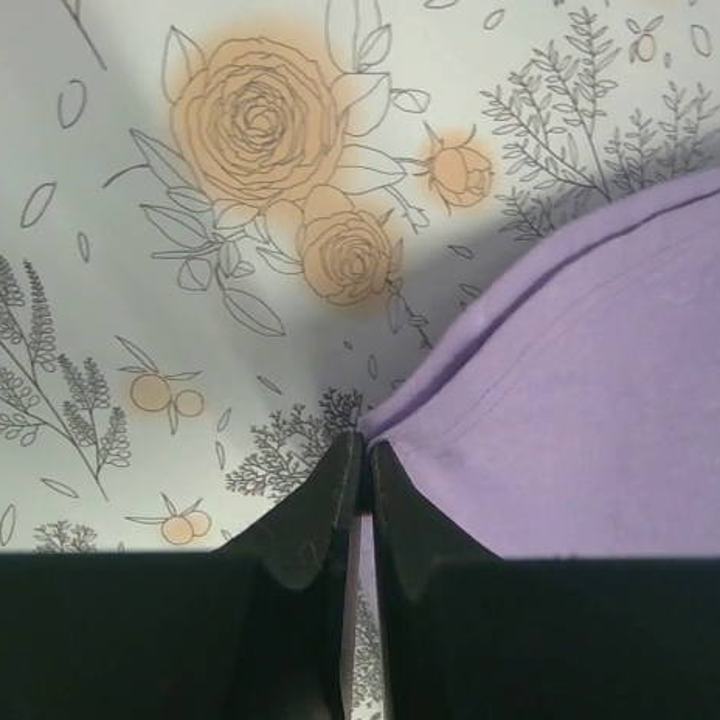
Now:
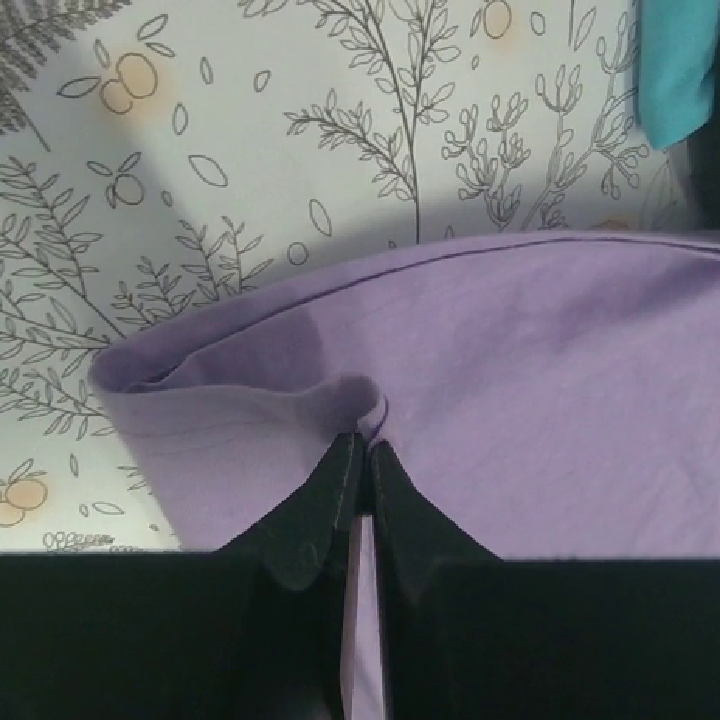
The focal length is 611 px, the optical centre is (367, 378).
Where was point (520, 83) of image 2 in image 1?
out of view
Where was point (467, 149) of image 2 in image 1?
out of view
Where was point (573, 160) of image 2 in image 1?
out of view
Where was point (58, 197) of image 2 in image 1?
[599, 47]
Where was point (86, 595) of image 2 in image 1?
on the gripper
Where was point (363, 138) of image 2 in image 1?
out of view
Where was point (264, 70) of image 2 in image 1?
out of view
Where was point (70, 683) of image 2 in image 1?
on the gripper
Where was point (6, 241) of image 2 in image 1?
[557, 78]
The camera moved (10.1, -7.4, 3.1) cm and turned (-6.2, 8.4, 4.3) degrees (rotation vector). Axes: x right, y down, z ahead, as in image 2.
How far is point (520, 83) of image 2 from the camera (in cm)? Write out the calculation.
In image 1: out of view, so can't triangulate
Depth by eye ≈ 17.1 cm
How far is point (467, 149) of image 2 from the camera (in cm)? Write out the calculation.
In image 1: out of view, so can't triangulate
Depth by eye ≈ 17.4 cm
